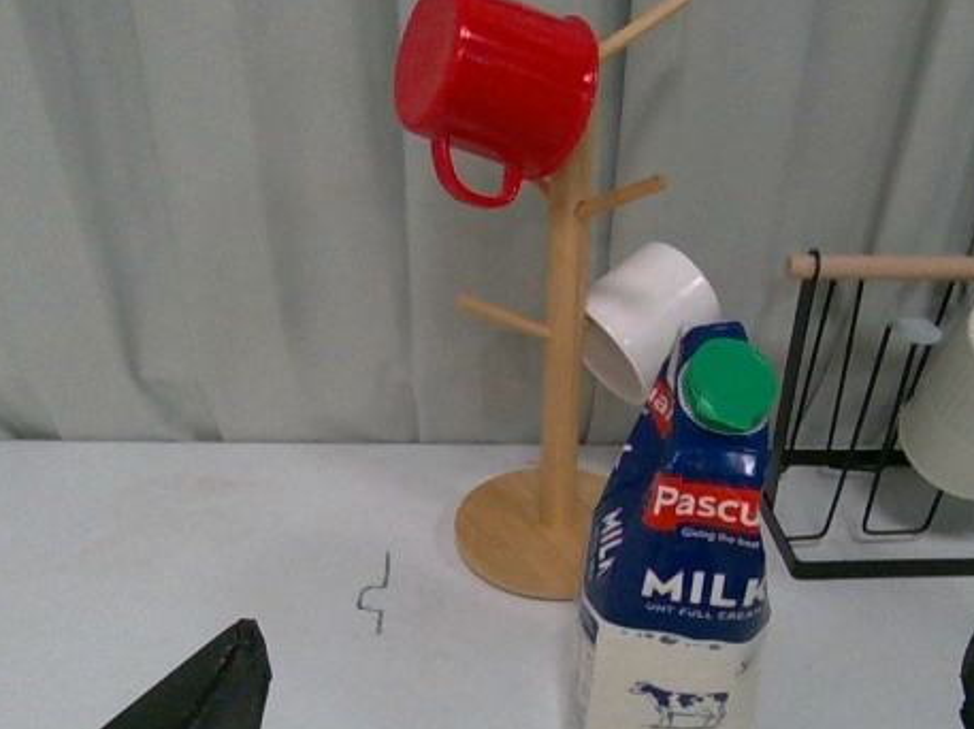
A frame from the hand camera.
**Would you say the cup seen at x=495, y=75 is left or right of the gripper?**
Left.

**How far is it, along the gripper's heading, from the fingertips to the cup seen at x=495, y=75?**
12.0 inches.

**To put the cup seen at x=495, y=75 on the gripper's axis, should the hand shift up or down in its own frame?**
Up.

